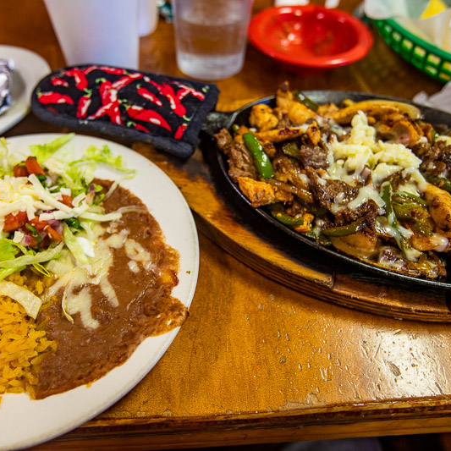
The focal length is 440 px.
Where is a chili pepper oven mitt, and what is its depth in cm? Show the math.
Pixel: (126, 104)
Opposite edges: (33, 92), (206, 114)
Span in pixels = sqrt((206 - 33)**2 + (114 - 92)**2) = 174 px
True span ~ 13.9 cm
Distance = focal length * true span / span in pixels = 440 * 13.9 / 174 = 35.1 cm
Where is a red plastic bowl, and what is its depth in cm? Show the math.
Pixel: (310, 36)
Opposite edges: (248, 30), (371, 43)
Span in pixels = sqrt((371 - 248)**2 + (43 - 30)**2) = 124 px
True span ~ 13.3 cm
Distance = focal length * true span / span in pixels = 440 * 13.3 / 124 = 47.2 cm
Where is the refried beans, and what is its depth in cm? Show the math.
Pixel: (114, 310)
Opposite edges: (45, 397), (158, 224)
Span in pixels = sqrt((158 - 45)**2 + (397 - 224)**2) = 207 px
True span ~ 11.9 cm
Distance = focal length * true span / span in pixels = 440 * 11.9 / 207 = 25.3 cm
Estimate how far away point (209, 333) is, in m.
0.271
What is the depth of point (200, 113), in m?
0.345
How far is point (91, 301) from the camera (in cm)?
26.2
